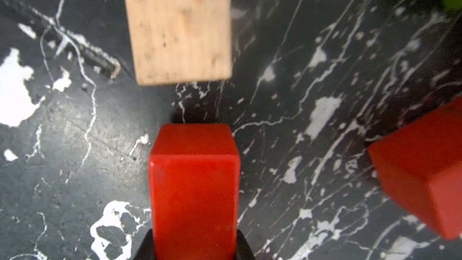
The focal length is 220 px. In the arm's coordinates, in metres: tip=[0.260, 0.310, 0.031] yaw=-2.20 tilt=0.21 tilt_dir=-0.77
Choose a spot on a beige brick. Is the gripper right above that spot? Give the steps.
Beige brick: at (178, 0)
Spot straight below the gripper: (200, 241)
Gap right in the image ≈ -0.008 m
Gap up in the image ≈ 0.087 m
Image right, in the arm's axes = (cos(yaw), sin(yaw)) = (cos(-2.20), sin(-2.20)) = (-0.589, -0.808)
Image up, in the arm's axes = (-sin(yaw), cos(yaw)) = (0.808, -0.589)
Move = gap right × image right + gap up × image up = -0.008 × (-0.589, -0.808) + 0.087 × (0.808, -0.589) = (0.075, -0.045) m
Target = tip + move = (0.260, 0.310) + (0.075, -0.045) = (0.335, 0.265) m
Length of the move = √(0.075² + (-0.045)²) = 0.087 m
Lined up (within 0.02 m)? 0.087 ≥ 0.02, so no
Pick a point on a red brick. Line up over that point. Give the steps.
Red brick: at (194, 183)
Spot straight below the gripper: (200, 241)
Gap right in the image ≈ -0.003 m
Gap up in the image ≈ 0.035 m
Image right, in the arm's axes = (cos(yaw), sin(yaw)) = (cos(-2.20), sin(-2.20)) = (-0.589, -0.808)
Image up, in the arm's axes = (-sin(yaw), cos(yaw)) = (0.808, -0.589)
Move = gap right × image right + gap up × image up = -0.003 × (-0.589, -0.808) + 0.035 × (0.808, -0.589) = (0.030, -0.018) m
Target = tip + move = (0.260, 0.310) + (0.030, -0.018) = (0.290, 0.292) m
Length of the move = √(0.030² + (-0.018)²) = 0.035 m
Lined up before the move (within 0.02 m)? 0.035 ≥ 0.02, so no
